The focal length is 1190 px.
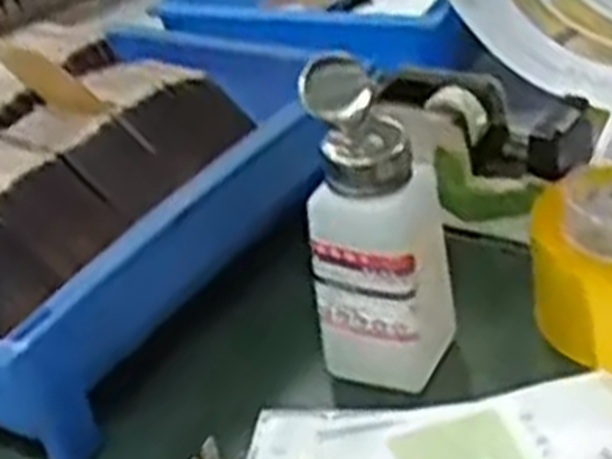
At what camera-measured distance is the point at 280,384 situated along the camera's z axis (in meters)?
0.59

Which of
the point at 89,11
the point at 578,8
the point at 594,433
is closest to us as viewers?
the point at 594,433

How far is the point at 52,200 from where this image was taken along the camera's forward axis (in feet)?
1.92

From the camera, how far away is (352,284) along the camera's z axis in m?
0.54

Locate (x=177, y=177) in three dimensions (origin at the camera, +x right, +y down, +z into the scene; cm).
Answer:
(-6.9, -2.8, 64.1)

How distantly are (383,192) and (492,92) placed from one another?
0.536ft

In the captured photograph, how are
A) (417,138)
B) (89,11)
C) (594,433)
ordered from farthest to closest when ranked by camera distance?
(89,11) → (417,138) → (594,433)

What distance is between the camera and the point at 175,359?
58.1 cm

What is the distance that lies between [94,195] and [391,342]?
170 mm

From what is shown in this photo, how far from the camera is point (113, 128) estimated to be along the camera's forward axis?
24.14 inches

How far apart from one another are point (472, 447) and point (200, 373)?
139 mm

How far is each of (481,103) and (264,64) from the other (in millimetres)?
146

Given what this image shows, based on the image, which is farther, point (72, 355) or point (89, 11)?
point (89, 11)

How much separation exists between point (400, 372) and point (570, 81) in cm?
24.4

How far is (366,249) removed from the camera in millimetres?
530

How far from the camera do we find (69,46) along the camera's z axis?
69.5 centimetres

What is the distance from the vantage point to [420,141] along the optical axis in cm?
64.5

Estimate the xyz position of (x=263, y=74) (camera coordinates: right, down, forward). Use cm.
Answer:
(-2.6, -9.5, 73.2)

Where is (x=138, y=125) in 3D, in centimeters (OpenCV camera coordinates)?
(-8.7, -5.4, 62.4)

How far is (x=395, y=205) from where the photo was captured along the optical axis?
0.52m

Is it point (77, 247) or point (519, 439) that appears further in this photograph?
point (77, 247)

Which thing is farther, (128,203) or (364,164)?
(128,203)

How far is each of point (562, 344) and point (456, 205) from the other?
11.8 cm
